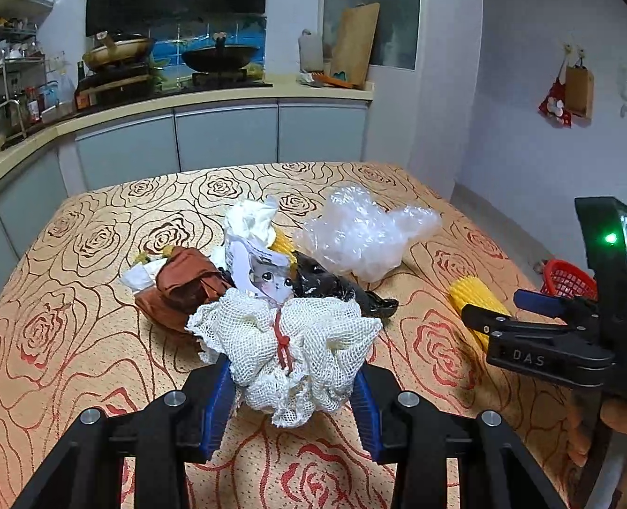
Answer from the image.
### Is pixel column 385, row 454 nearer the camera than pixel column 227, row 87, or is it the reverse?
pixel column 385, row 454

### Which of pixel column 368, row 89 and pixel column 381, row 277 is the camera farther from?
pixel column 368, row 89

### In this picture, how far from the camera is pixel column 212, row 206?
0.356 metres

### How much distance separates the camera from pixel column 331, row 419?
0.156 metres

